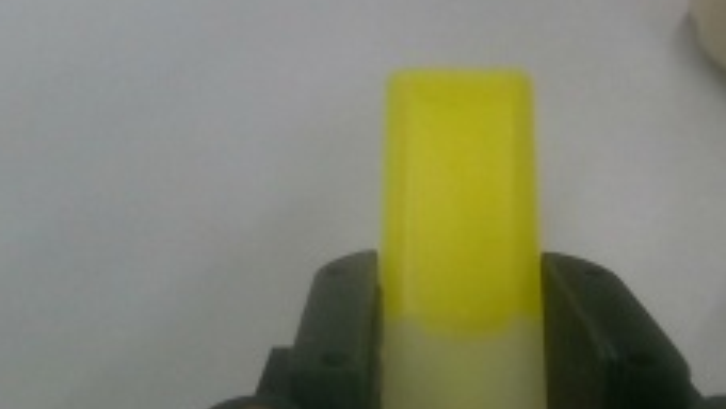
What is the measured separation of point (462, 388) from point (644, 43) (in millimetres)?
134

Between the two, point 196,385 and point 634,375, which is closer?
point 634,375

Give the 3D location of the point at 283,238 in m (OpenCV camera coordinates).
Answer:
(-0.018, 0.008, 0.156)

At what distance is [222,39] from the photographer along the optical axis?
183mm

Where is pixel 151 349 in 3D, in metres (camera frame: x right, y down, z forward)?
(-0.043, 0.030, 0.143)

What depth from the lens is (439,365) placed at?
0.291 feet

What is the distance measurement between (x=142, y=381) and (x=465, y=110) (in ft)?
0.282

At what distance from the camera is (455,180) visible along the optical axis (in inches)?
3.86

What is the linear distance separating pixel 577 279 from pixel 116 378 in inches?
3.77

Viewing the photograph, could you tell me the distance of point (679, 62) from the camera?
18.2cm

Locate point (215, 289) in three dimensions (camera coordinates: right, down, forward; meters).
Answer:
(-0.031, 0.018, 0.149)

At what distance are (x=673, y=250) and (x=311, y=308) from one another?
0.336ft

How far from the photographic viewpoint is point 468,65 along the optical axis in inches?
7.09

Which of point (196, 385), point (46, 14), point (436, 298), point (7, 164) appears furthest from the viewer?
point (46, 14)

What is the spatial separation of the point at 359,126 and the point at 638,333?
0.104 meters

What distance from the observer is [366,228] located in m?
0.157

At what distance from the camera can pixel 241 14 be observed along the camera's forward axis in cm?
18.7

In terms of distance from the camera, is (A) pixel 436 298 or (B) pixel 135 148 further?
(B) pixel 135 148

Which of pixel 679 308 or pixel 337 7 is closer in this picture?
pixel 679 308

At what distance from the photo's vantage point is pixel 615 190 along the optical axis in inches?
6.42

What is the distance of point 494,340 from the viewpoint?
0.293ft

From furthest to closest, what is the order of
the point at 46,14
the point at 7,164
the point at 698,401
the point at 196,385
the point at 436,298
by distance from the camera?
1. the point at 46,14
2. the point at 7,164
3. the point at 196,385
4. the point at 436,298
5. the point at 698,401
